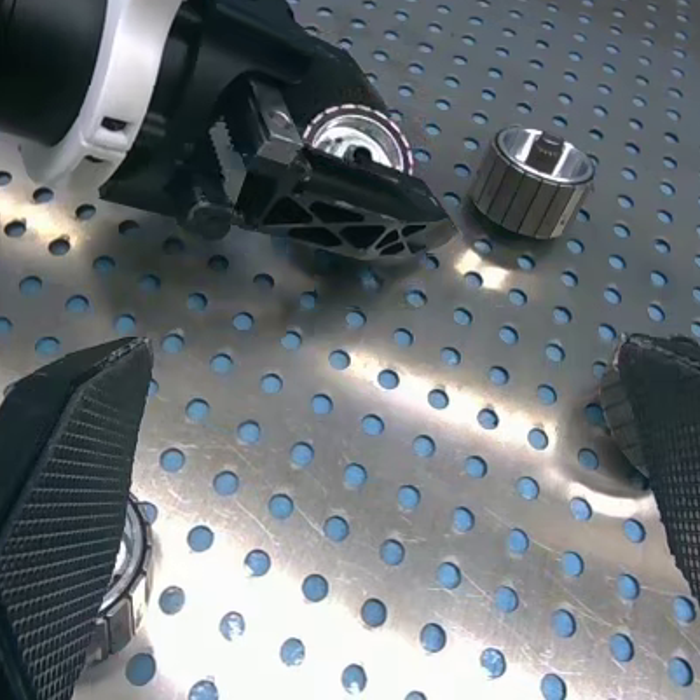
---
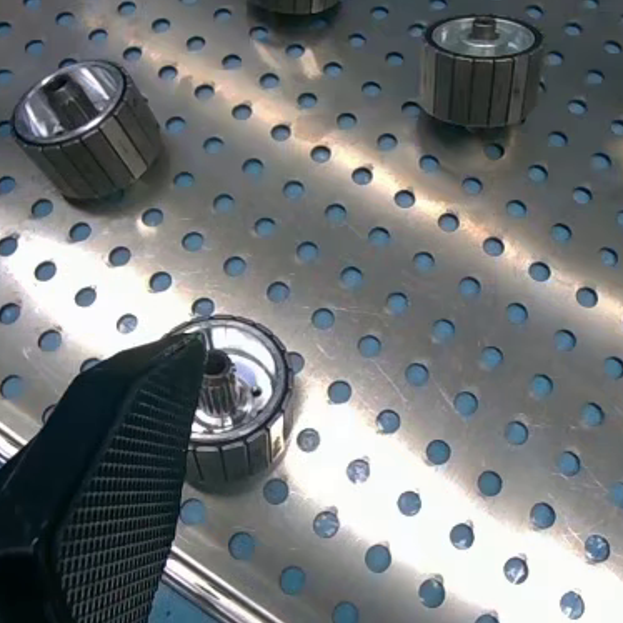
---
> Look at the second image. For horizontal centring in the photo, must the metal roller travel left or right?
right
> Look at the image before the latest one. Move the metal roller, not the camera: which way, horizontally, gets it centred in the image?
left
